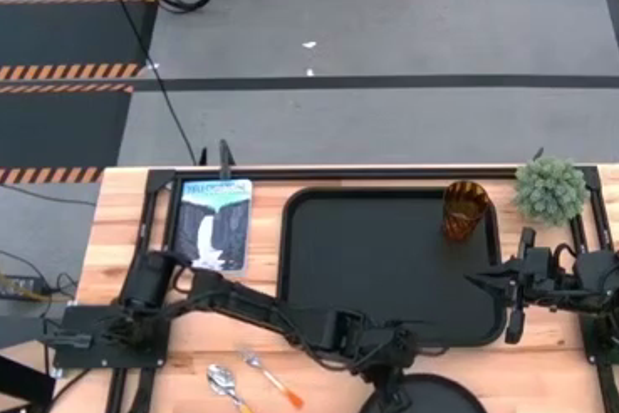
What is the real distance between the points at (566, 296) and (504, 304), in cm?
9.0
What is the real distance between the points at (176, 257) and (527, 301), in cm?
50.6
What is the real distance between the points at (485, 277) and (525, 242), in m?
0.082
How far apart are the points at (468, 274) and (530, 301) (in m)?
0.100
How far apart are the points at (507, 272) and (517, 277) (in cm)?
1.8
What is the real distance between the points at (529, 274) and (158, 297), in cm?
50.1
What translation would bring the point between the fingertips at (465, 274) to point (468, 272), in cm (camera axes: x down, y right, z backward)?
-0.3, 0.4, 0.4
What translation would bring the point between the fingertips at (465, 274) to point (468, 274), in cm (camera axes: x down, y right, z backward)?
0.0, 0.4, 0.8
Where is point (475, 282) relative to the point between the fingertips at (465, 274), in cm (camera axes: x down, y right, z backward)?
1.3, 1.5, 0.6
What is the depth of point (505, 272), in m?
0.819
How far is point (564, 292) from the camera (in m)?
0.778
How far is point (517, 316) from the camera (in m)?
0.763
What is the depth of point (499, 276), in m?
0.831
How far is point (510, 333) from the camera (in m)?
0.758
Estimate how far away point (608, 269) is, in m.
0.705
